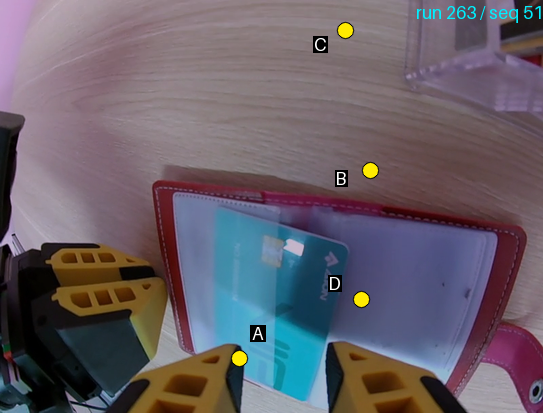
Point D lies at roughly 3.8 in from the camera.
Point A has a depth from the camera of 3.3 in.
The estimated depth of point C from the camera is 3.3 in.
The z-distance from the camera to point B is 3.7 in.
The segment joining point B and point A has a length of 3.0 in.
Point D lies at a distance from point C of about 3.8 in.
